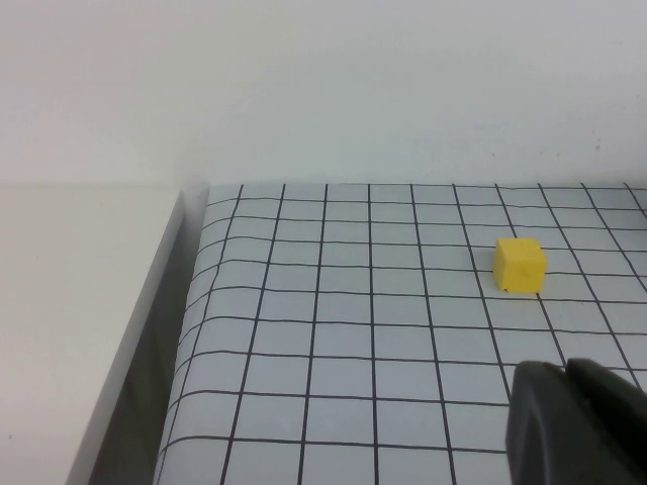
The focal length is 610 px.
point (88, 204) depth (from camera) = 645 millimetres.
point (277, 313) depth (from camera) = 497 millimetres.
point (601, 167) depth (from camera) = 660 millimetres.
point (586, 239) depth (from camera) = 580 millimetres.
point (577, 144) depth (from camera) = 646 millimetres.
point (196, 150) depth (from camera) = 651 millimetres.
